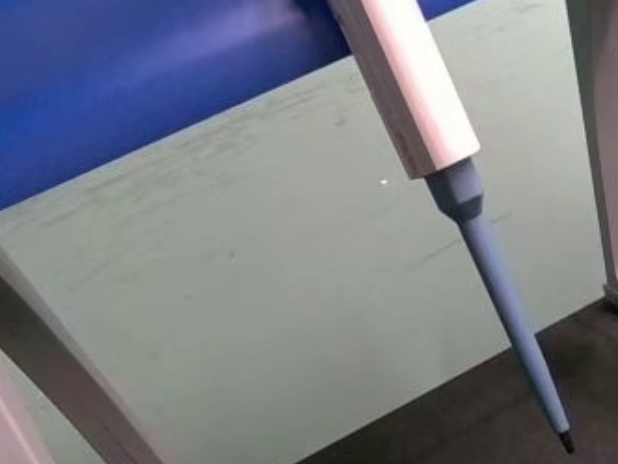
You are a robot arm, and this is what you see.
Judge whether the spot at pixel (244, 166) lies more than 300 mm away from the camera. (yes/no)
Yes
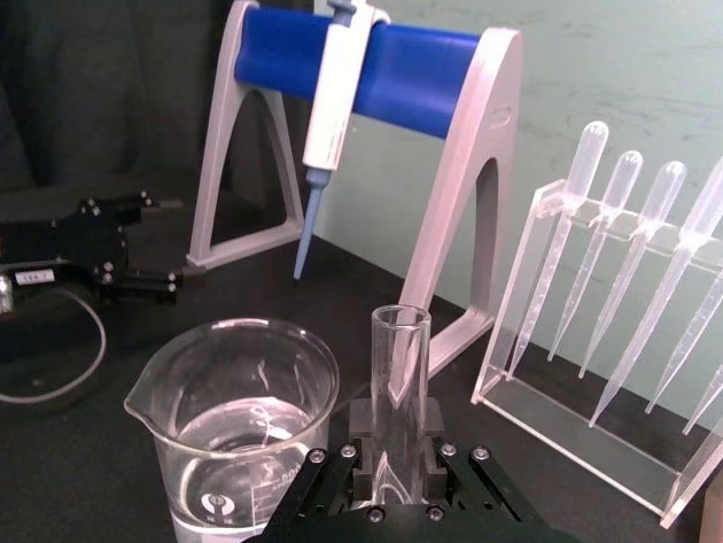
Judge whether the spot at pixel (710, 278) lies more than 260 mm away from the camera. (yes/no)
Yes
